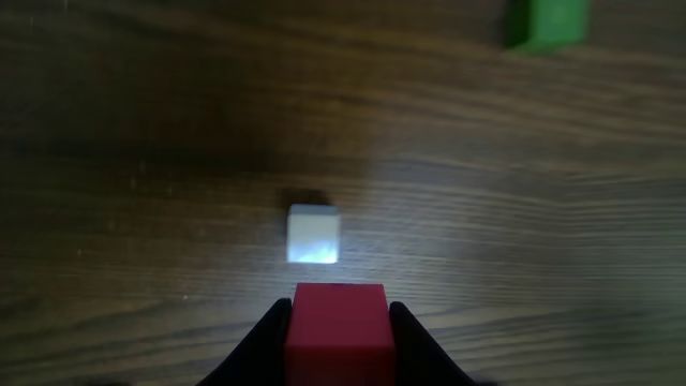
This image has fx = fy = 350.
Query: How broad is the white cube at 312,233?
Result: around 2.8 centimeters
Query: What's the camera's distance to the white cube at 312,233?
Result: around 18.8 centimeters
Query: Guess how far the red cube at 337,321 is from the lens.
Result: around 8.4 centimeters
Query: Depth of the green cube at 547,21 from the viewer?
Result: around 17.5 centimeters
